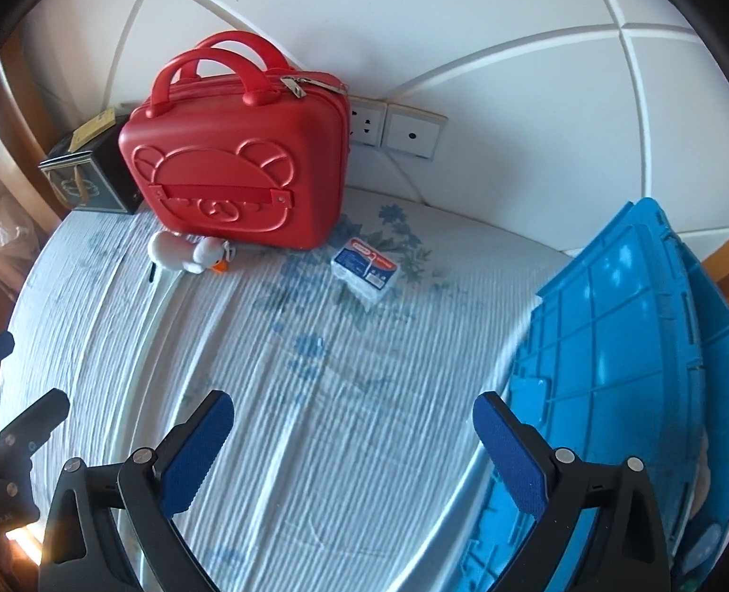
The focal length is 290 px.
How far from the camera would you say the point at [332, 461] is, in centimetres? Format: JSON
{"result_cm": 29.4}

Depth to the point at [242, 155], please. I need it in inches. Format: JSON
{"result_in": 9.7}

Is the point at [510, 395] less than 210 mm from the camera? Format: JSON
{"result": false}

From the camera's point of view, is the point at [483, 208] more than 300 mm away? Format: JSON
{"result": true}

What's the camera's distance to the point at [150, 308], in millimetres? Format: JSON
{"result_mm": 336}

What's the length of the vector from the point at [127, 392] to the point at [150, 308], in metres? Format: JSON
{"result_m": 0.126}

